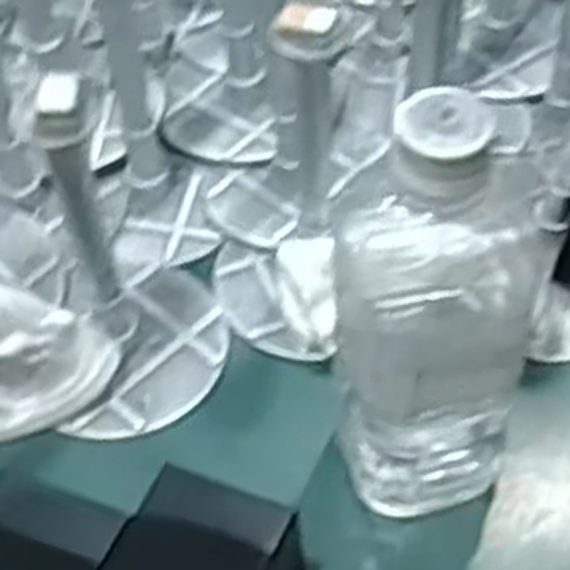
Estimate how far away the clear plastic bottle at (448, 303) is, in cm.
44.8
